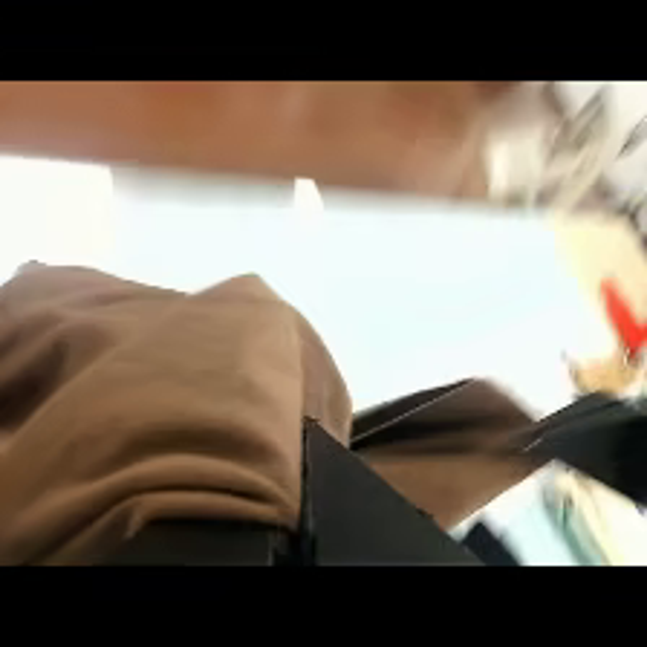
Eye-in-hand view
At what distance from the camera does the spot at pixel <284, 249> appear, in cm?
87.2
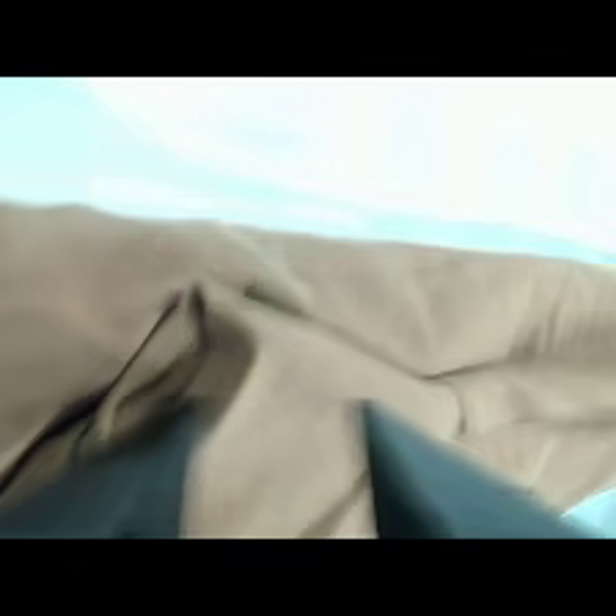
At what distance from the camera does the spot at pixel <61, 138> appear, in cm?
17.8
